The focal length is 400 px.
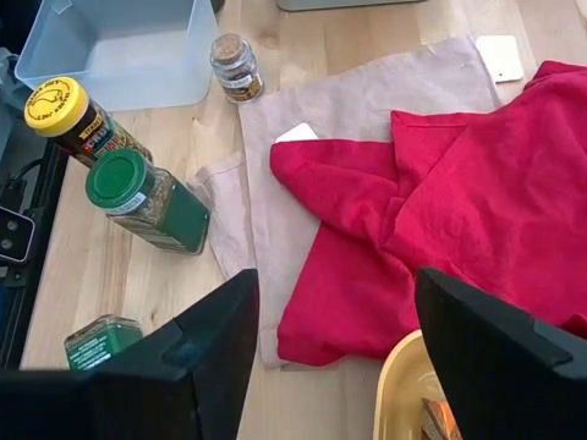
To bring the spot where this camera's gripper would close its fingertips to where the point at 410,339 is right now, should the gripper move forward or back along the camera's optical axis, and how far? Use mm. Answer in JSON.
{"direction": "forward", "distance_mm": 105}

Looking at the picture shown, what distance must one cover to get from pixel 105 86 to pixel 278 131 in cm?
18.0

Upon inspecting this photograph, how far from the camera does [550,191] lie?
0.923ft

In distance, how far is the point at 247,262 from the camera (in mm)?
336

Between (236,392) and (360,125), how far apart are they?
1.025 feet

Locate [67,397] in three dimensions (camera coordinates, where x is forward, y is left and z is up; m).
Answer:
(0.035, 0.020, -0.016)

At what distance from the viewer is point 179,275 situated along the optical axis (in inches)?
13.72

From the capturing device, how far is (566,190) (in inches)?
10.94

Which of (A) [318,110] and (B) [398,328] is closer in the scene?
(B) [398,328]

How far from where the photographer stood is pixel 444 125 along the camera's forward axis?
0.338 metres

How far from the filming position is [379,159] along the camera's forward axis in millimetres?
328

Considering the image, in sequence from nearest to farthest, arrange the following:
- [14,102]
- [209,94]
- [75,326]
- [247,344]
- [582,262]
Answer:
[247,344]
[582,262]
[75,326]
[209,94]
[14,102]

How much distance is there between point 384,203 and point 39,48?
381 mm

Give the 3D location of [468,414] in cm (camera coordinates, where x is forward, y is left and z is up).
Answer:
(8.0, -3.6, -4.0)

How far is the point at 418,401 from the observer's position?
0.233 metres

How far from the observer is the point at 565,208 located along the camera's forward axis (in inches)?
10.84

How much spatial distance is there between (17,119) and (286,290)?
1.772m

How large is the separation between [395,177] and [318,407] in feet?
0.603

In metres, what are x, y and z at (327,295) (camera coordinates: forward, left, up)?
(0.288, -0.024, -0.054)

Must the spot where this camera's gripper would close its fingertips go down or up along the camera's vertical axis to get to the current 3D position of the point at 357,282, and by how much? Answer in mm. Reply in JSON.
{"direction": "down", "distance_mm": 27}

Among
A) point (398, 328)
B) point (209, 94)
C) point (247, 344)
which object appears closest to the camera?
point (247, 344)

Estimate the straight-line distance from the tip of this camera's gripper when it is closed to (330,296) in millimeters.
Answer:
181

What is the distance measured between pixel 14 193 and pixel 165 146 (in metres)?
0.149

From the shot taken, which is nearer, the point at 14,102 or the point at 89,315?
the point at 89,315

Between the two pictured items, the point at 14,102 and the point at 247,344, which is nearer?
the point at 247,344

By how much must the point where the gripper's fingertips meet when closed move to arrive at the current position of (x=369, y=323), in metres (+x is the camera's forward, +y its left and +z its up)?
(0.147, -0.037, -0.048)

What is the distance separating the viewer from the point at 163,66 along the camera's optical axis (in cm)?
37.0
